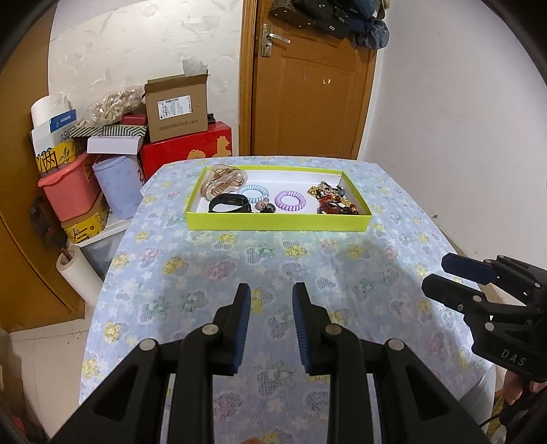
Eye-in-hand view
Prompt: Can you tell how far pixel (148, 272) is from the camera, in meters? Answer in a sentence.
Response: Pixel (148, 272) lies at roughly 0.234 m from the camera.

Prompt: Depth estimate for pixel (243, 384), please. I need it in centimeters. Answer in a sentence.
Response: Relative to the camera, pixel (243, 384) sits at a depth of 15.3 cm.

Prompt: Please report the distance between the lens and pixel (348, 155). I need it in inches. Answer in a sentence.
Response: Pixel (348, 155) appears at a camera distance of 55.0 in.

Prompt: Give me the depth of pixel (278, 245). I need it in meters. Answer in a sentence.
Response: The distance from the camera to pixel (278, 245) is 0.281 m.

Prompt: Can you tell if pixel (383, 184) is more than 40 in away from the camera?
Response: No

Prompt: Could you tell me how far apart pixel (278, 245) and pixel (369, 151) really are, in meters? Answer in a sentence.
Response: The distance of pixel (278, 245) from pixel (369, 151) is about 1.488 m.

